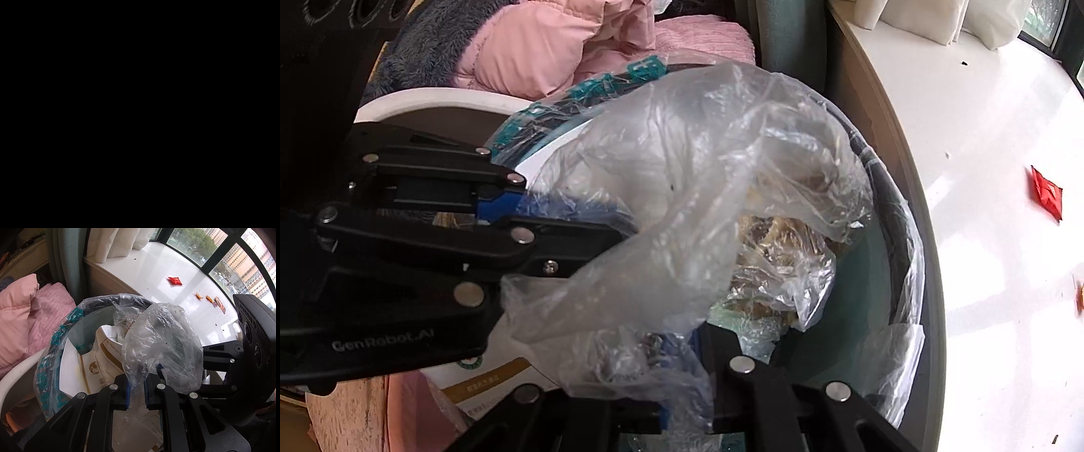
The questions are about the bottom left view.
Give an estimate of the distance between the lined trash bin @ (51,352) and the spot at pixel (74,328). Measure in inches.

1.9 in

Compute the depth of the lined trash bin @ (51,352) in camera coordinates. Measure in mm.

96 mm

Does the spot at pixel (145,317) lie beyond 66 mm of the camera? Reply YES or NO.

YES

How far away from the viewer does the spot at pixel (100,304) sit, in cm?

14.1 cm

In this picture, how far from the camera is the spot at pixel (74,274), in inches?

12.2 in

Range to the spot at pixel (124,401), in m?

0.067 m

